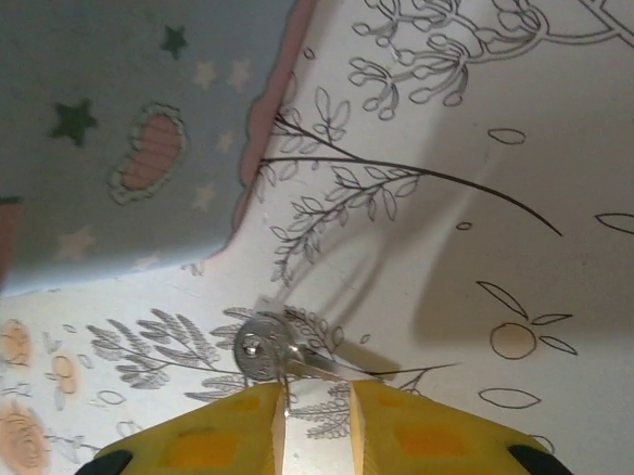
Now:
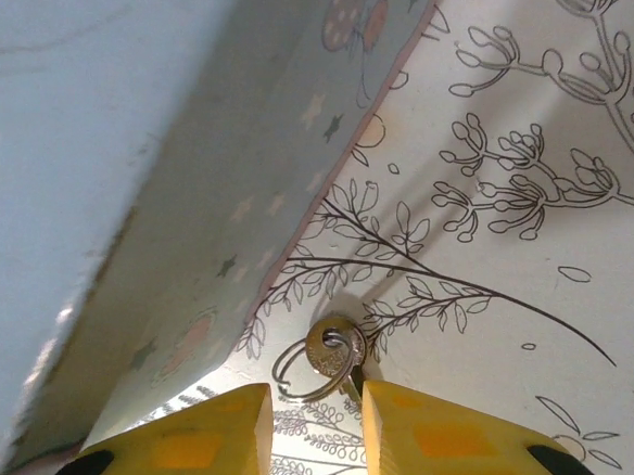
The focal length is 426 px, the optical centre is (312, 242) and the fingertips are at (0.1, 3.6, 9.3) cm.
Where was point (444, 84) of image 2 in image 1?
out of view
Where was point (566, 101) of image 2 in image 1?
out of view
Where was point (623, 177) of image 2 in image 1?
[552, 13]
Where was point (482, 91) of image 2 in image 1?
out of view
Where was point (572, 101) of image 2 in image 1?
out of view
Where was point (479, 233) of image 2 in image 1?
[400, 107]
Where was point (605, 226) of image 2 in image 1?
[536, 75]
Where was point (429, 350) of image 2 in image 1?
[362, 245]
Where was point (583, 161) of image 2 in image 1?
[505, 3]
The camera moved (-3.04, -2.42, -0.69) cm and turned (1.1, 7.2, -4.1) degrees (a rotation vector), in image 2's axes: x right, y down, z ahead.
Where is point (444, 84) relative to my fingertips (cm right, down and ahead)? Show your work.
In image 1: out of view, so can't triangulate
Estimated depth ≈ 10.1 cm
Right of the camera = (x − centre x) × depth ÷ focal length = (444 − 312) × 10.1 ÷ 426 = 3.1 cm
Down from the camera = (y − centre y) × depth ÷ focal length = (84 − 242) × 10.1 ÷ 426 = -3.7 cm
From the fingertips = (right, down, depth) − fingertips = (3.1, -3.7, 10.1) − (0.1, 3.6, 9.3) = (3.0, -7.3, 0.8) cm
Between the fingers? no
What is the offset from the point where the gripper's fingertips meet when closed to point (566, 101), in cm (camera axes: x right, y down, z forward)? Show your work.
In image 1: out of view, so can't triangulate
Estimated depth ≈ 9.4 cm
Right of the camera = (x − centre x) × depth ÷ focal length = (566 − 312) × 9.4 ÷ 426 = 5.6 cm
Down from the camera = (y − centre y) × depth ÷ focal length = (101 − 242) × 9.4 ÷ 426 = -3.1 cm
From the fingertips = (right, down, depth) − fingertips = (5.6, -3.1, 9.4) − (0.1, 3.6, 9.3) = (5.5, -6.7, 0.1) cm
Between the fingers? no
